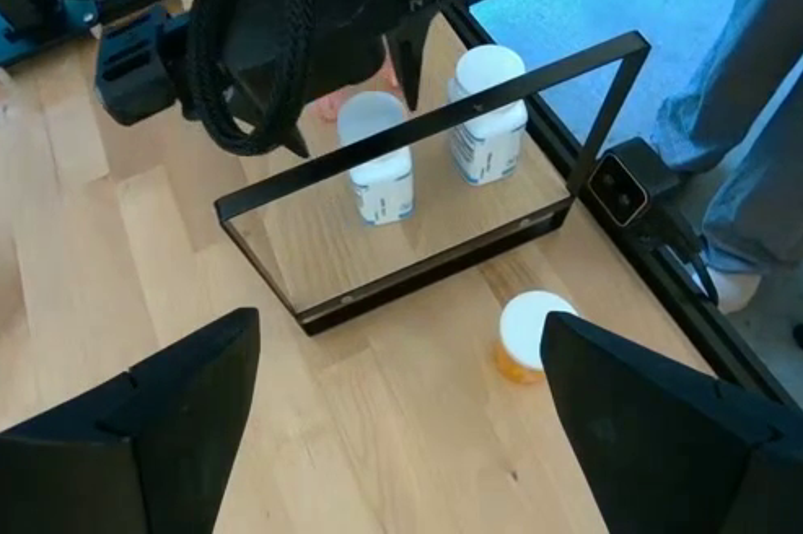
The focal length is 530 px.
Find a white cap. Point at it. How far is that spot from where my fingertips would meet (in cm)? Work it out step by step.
Where the fingertips would meet: pixel (403, 338), depth ≈ 11.0 cm
White cap: pixel (522, 323), depth ≈ 29.8 cm
Ahead = object depth - fingertip depth = 29.8 - 11.0 = 18.8 cm
Right of the fingertips ≈ 8.5 cm
Down from the fingertips ≈ 2.5 cm
Distance = √(ahead² + right² + down²) = √(18.8² + 8.5² + 2.5²) = 20.8 cm
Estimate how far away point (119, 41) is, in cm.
22.5
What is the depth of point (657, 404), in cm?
7.1
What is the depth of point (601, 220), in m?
0.385
